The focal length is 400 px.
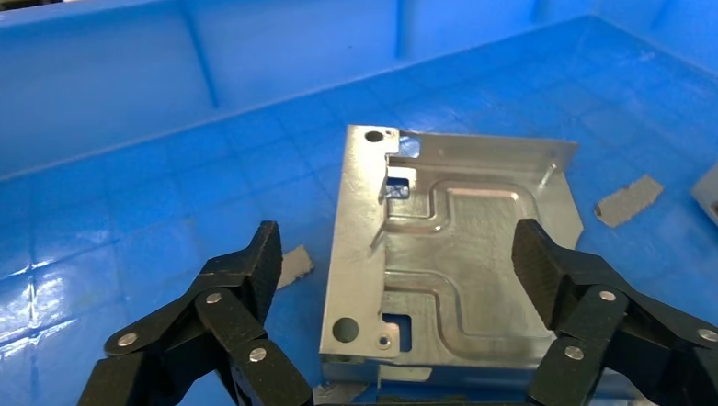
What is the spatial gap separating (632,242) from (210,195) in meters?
0.293

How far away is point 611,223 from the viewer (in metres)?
0.269

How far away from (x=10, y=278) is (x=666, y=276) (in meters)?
0.403

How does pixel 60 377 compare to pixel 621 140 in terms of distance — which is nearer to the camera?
pixel 60 377

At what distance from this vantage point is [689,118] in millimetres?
351

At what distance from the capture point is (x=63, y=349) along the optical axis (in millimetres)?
214

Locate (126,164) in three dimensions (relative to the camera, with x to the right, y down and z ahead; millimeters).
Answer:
(-182, -30, 316)

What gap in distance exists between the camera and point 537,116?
0.353 m

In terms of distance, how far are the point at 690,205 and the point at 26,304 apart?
1.441 feet

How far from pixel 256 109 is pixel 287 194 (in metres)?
0.110

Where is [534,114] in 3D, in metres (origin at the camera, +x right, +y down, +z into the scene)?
(0.158, -0.080, 0.356)

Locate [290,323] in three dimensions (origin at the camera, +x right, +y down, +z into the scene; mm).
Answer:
(-39, 68, 224)

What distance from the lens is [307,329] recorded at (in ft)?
0.729

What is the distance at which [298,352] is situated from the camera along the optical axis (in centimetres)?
21.2

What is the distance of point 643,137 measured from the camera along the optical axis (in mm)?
334

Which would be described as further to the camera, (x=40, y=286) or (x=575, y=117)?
(x=575, y=117)

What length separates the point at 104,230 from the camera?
271mm

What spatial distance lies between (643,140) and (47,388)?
0.441 meters

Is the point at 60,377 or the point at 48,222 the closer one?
the point at 60,377

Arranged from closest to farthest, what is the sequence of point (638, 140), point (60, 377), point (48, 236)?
1. point (60, 377)
2. point (48, 236)
3. point (638, 140)

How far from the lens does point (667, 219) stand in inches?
10.71

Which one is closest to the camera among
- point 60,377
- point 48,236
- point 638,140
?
point 60,377

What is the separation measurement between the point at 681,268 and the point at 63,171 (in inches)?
17.37
